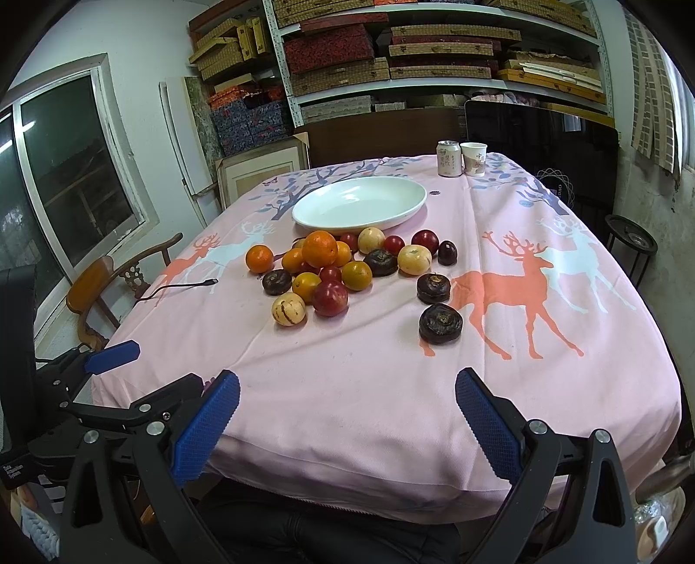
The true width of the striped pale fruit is 4.1 centimeters.
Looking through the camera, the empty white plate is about 52.8 centimeters away.
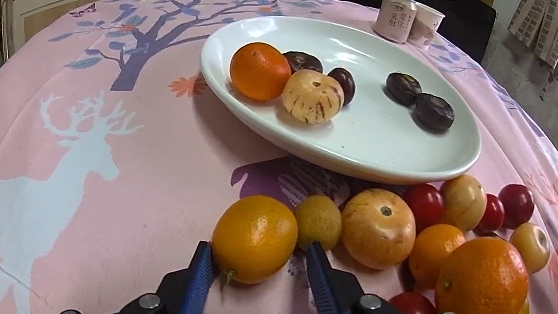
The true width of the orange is 4.0 centimeters.
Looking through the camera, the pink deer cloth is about 13.2 centimeters away.
